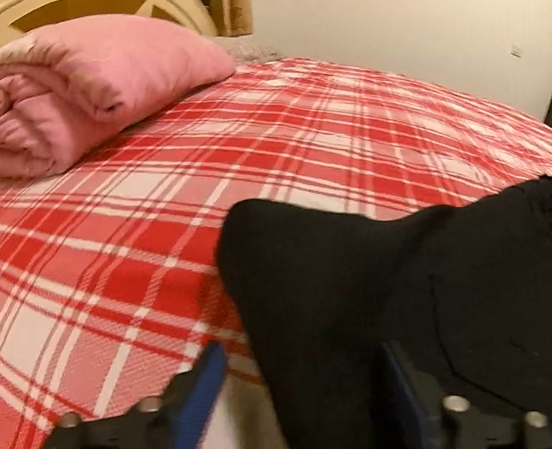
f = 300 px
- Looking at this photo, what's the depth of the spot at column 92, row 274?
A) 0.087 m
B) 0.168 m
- B
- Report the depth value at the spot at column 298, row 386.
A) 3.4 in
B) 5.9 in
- A
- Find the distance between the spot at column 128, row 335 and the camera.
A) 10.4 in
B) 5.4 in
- B
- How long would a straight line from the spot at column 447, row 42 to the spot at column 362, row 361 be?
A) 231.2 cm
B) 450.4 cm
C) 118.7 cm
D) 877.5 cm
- A
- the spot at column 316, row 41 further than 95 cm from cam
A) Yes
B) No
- A
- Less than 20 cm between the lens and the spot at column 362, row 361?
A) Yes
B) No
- A
